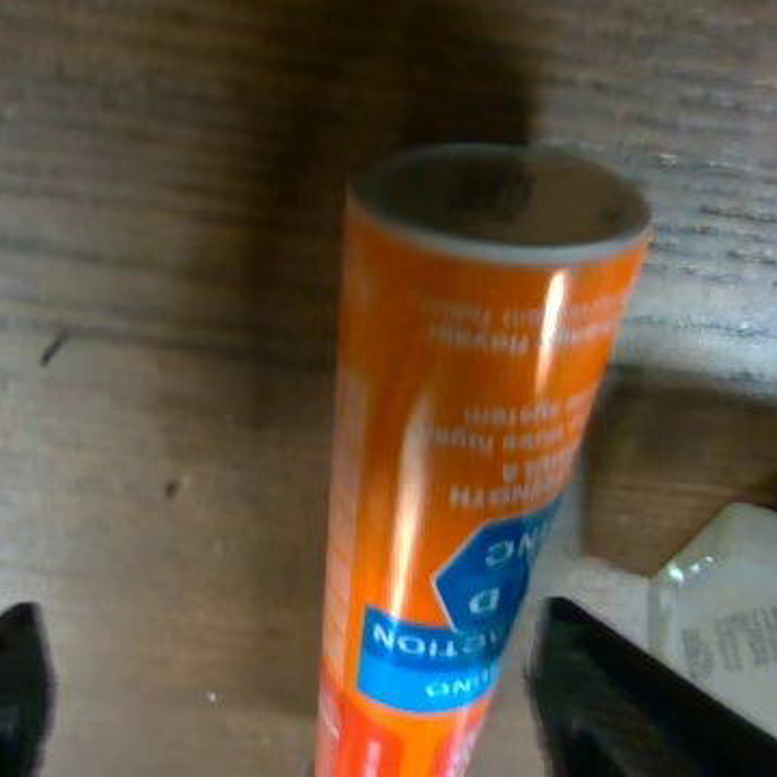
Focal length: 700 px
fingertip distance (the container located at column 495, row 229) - 6 cm
